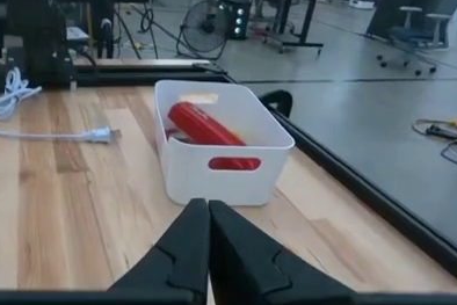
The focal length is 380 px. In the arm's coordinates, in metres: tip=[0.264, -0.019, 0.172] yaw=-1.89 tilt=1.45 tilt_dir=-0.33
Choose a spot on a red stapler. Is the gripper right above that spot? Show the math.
Red stapler: at (205, 124)
Going straight down, the gripper lands: below the image
Offset right in the image ≈ 0.041 m
Offset up in the image ≈ 0.356 m
Image right, in the arm's axes = (cos(yaw), sin(yaw)) = (cos(-1.89), sin(-1.89)) = (-0.314, -0.949)
Image up, in the arm's axes = (-sin(yaw), cos(yaw)) = (0.949, -0.314)
Move = offset right × image right + offset up × image up = 0.041 × (-0.314, -0.949) + 0.356 × (0.949, -0.314) = (0.325, -0.151) m
Target = tip + move = (0.264, -0.019) + (0.325, -0.151) = (0.589, -0.170) m
Length of the move = √(0.325² + (-0.151)²) = 0.358 m
Lined up (within 0.02 m)? 0.358 ≥ 0.02, so no
